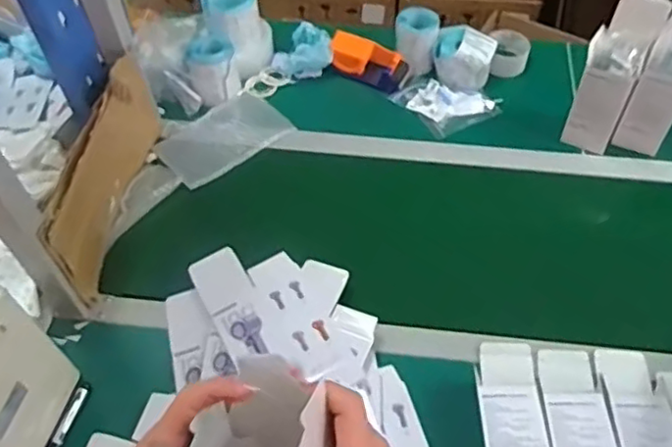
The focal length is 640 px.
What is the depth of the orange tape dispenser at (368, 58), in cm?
117.8
